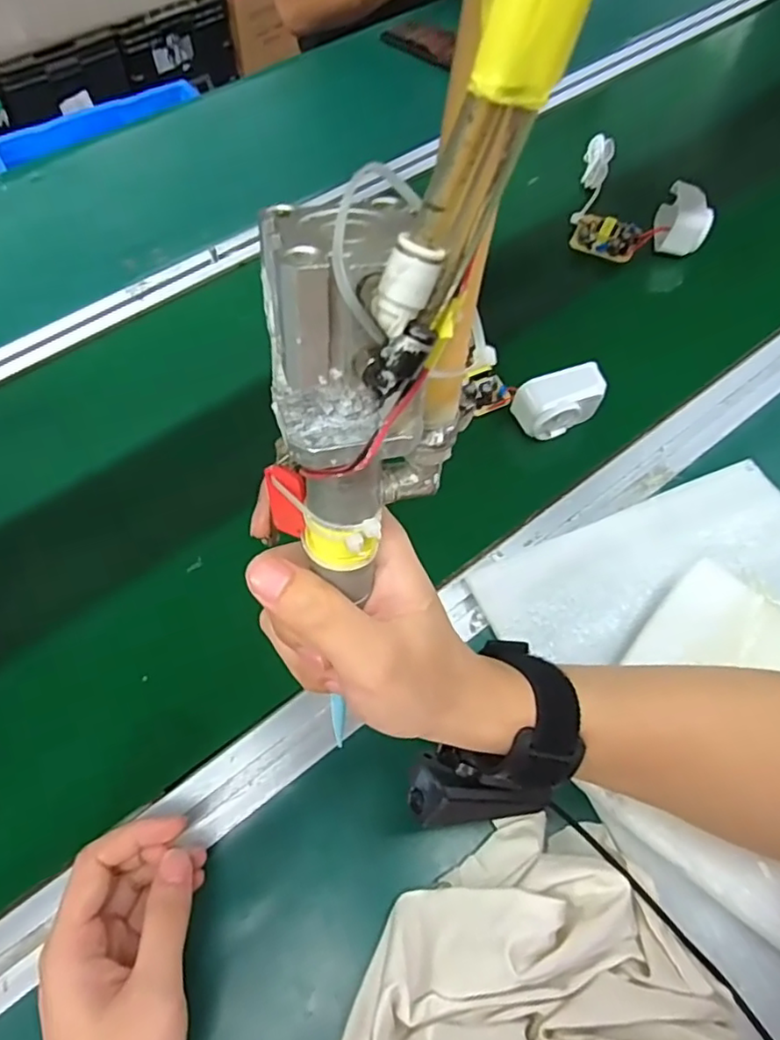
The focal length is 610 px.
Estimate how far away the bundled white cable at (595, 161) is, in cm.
68.9
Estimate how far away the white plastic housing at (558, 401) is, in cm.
49.0
